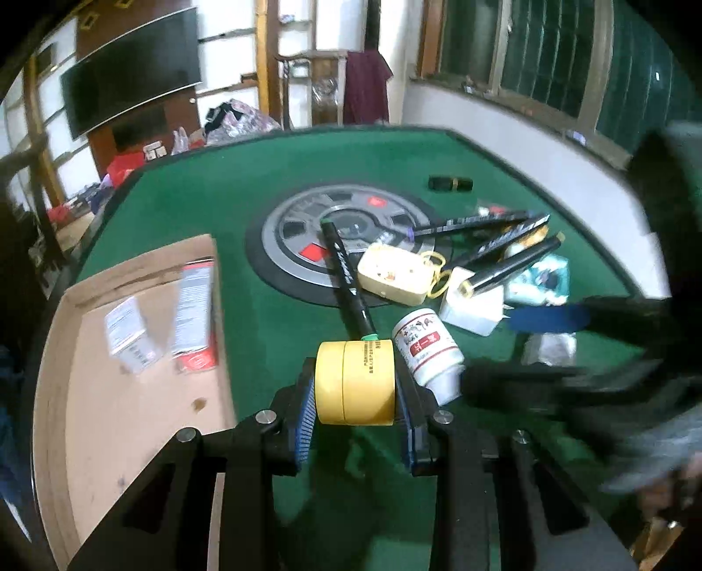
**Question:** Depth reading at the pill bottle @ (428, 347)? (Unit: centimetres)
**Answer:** Around 16 centimetres

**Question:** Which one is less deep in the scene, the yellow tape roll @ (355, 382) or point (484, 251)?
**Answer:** The yellow tape roll @ (355, 382)

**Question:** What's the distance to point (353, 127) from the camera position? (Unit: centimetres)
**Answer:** Around 58 centimetres

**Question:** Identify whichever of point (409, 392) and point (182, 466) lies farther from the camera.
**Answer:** Point (409, 392)

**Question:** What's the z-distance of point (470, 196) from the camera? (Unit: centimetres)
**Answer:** Around 37 centimetres

